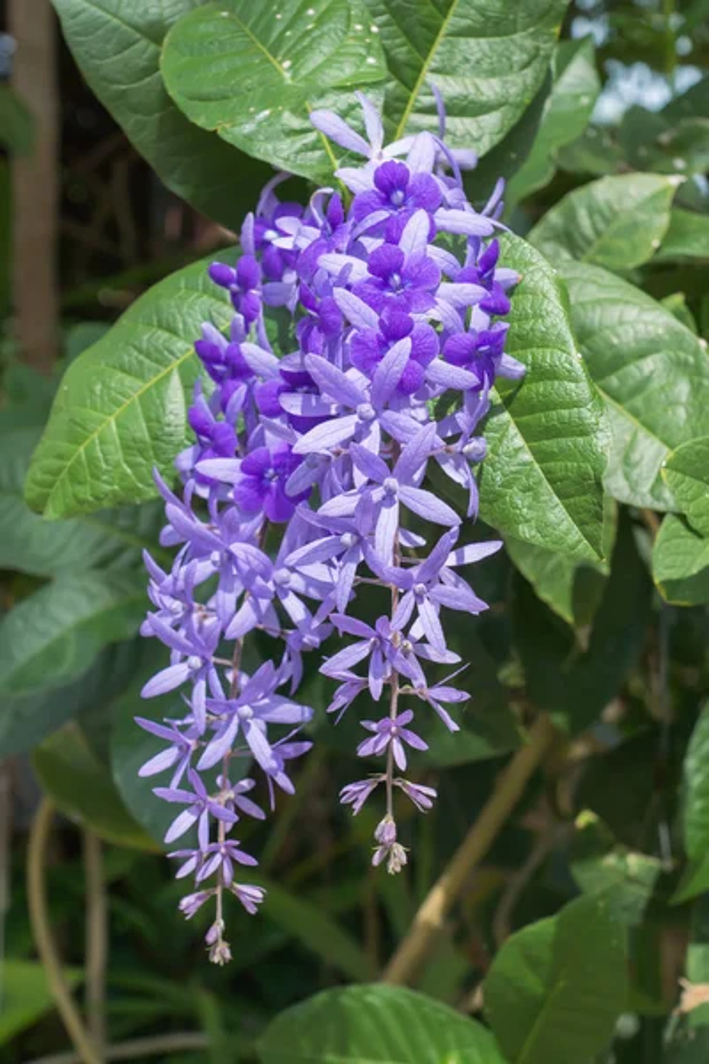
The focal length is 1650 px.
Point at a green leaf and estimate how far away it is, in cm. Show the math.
Position in the image: (545, 426)
Edge pixels: (523, 242), (555, 550)
Span in pixels = sqrt((555 - 523)**2 + (550 - 242)**2) = 310 px
Actual span ~ 9.0 cm
Distance from the camera = focal length * actual span / span in pixels = 1650 * 9.0 / 310 = 47.9 cm
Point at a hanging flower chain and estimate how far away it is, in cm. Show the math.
Position in the image: (323, 492)
Edge pixels: (217, 960), (408, 137)
Span in pixels = sqrt((408 - 217)**2 + (960 - 137)**2) = 845 px
Actual span ~ 24.1 cm
Distance from the camera = focal length * actual span / span in pixels = 1650 * 24.1 / 845 = 47.1 cm
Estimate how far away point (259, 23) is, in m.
0.545
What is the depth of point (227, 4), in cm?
55.6
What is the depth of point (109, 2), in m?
0.572
